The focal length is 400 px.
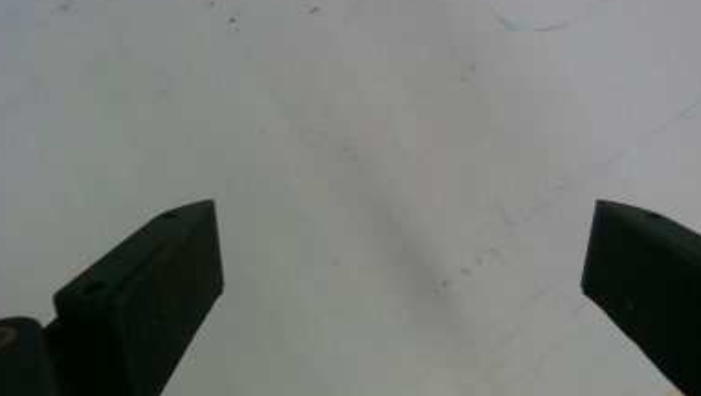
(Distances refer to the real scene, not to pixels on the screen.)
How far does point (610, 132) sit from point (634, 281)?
153mm

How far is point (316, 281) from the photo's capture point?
0.677ft

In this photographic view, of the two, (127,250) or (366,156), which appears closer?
(127,250)

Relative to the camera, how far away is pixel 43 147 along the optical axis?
20.5cm

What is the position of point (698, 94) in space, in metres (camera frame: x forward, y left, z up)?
(0.199, -0.182, 0.054)

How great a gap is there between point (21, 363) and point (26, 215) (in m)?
0.196

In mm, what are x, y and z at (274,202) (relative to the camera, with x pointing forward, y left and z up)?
(205, 38, -2)

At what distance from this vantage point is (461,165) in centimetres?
20.3

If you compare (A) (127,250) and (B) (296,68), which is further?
(B) (296,68)

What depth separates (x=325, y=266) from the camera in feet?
0.676

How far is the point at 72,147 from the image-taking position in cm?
20.5

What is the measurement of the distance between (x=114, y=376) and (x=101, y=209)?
171 mm

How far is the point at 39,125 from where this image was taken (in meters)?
0.204

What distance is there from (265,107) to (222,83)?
0.080 feet

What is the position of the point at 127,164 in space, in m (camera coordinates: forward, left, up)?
(0.205, 0.113, 0.017)

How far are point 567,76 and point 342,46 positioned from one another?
117 mm

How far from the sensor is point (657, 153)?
20.1cm

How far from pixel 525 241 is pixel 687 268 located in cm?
14.2

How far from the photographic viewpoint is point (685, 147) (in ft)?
0.659

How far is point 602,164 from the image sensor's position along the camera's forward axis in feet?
0.662

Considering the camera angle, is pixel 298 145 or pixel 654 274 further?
pixel 298 145
